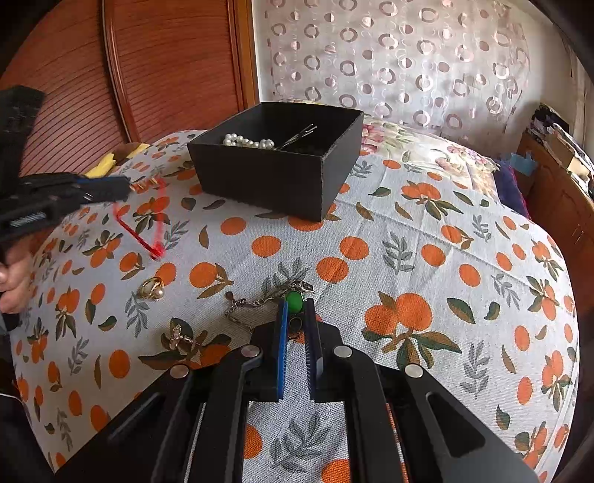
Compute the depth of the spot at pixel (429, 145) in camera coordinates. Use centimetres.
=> 87.7
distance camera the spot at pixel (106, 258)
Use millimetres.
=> 164
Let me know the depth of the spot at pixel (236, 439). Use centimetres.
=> 4.3
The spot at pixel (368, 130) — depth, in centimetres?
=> 95.4
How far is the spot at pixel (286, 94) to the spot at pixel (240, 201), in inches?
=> 85.7
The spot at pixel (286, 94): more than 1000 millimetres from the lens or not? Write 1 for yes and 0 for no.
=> 1
